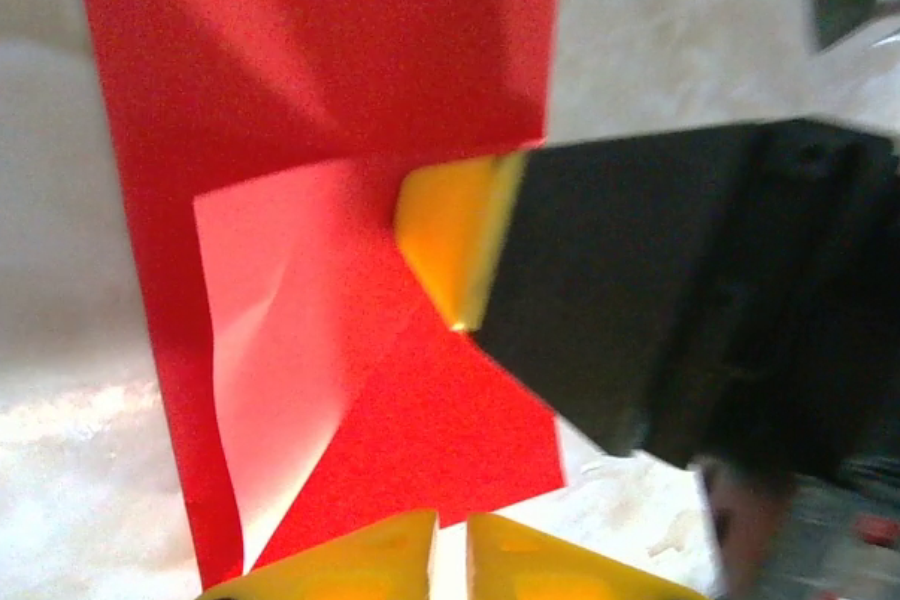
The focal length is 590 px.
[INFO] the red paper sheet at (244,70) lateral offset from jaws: 4 centimetres left
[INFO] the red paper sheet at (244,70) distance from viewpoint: 10 centimetres
